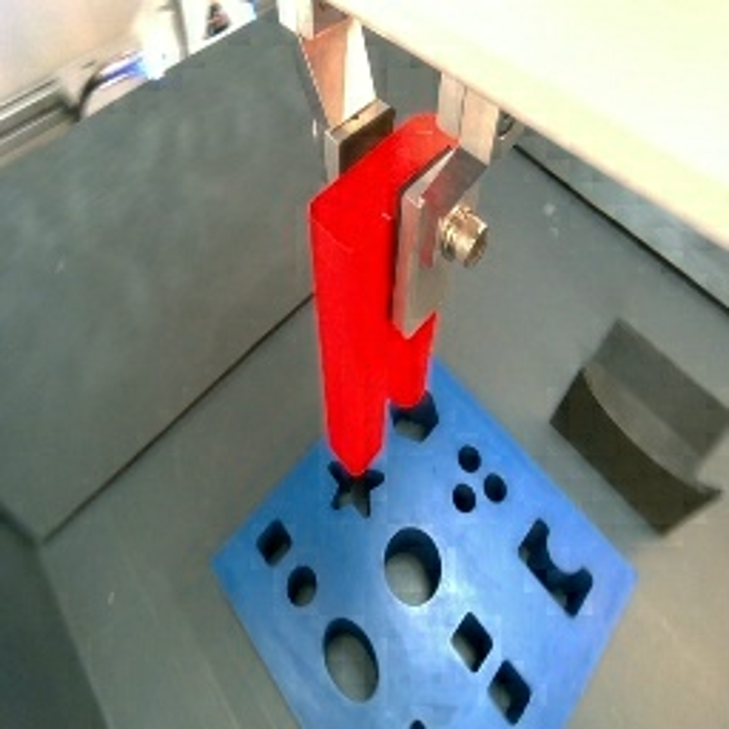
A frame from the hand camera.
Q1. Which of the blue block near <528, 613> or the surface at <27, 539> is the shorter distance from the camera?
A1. blue block near <528, 613>

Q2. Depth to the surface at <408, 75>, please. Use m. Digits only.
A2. 0.529

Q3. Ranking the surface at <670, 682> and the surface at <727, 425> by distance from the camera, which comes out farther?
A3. surface at <727, 425>

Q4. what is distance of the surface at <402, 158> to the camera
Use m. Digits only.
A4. 0.134

